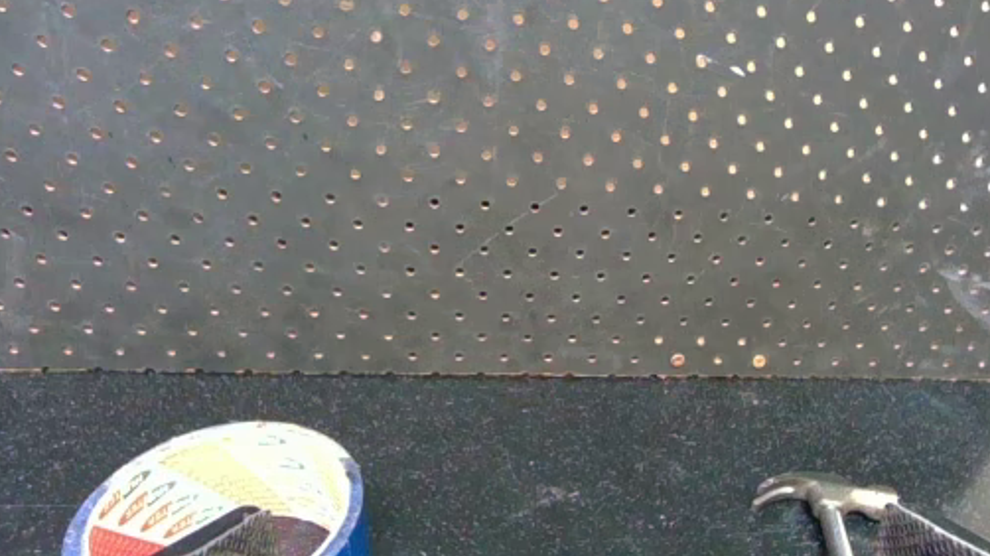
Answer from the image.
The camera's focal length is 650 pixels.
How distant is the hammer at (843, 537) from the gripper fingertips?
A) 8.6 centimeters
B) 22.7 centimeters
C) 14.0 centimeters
B

